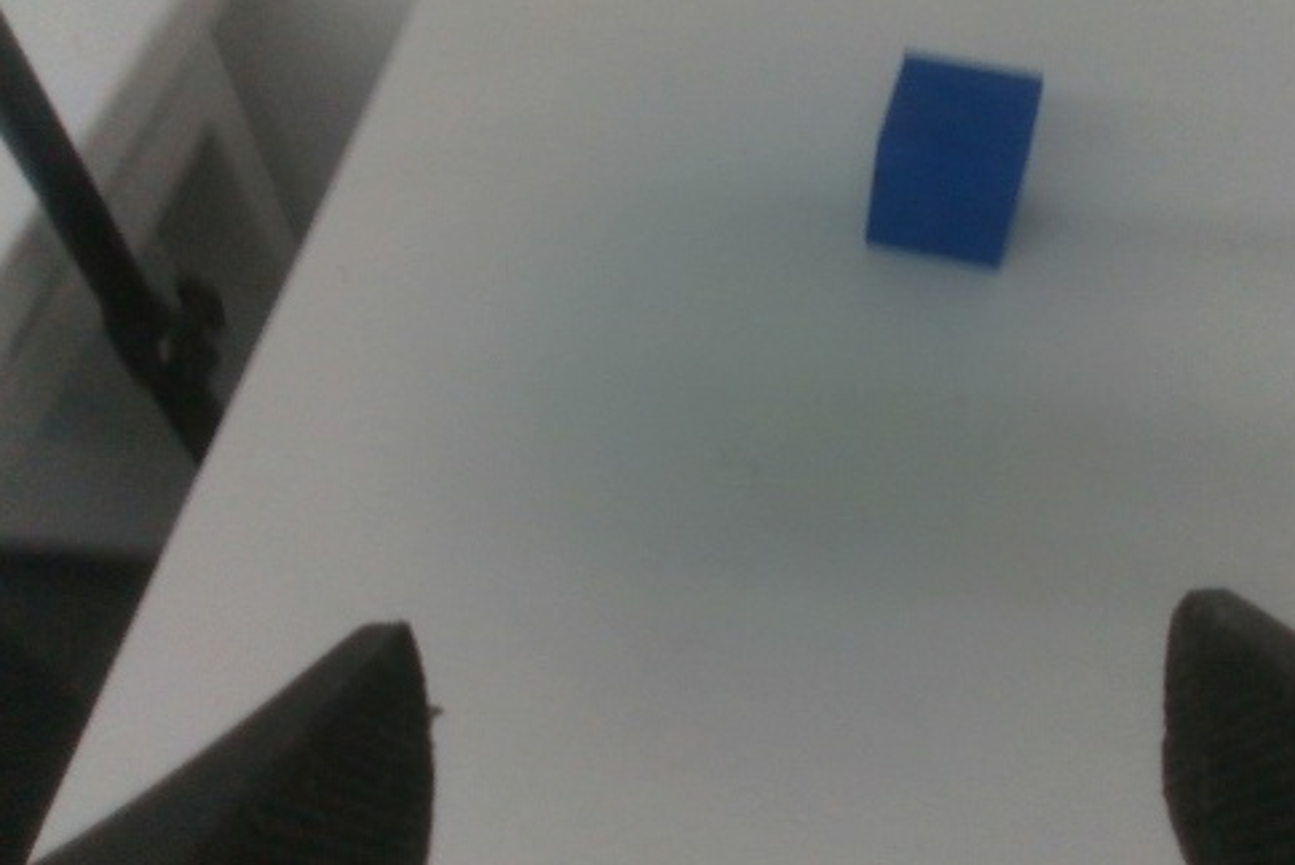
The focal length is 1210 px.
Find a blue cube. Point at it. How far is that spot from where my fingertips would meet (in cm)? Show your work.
Where the fingertips would meet: pixel (806, 700), depth ≈ 11.9 cm
Blue cube: pixel (953, 156), depth ≈ 37.5 cm
Ahead = object depth - fingertip depth = 37.5 - 11.9 = 25.6 cm
Right of the fingertips ≈ 5.4 cm
Down from the fingertips ≈ -10.1 cm
Straight-line distance = √(ahead² + right² + down²) = √(25.6² + 5.4² + (-10.1)²) = 28.0 cm
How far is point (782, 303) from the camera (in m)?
0.41
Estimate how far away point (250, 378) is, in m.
0.38
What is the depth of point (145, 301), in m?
0.43
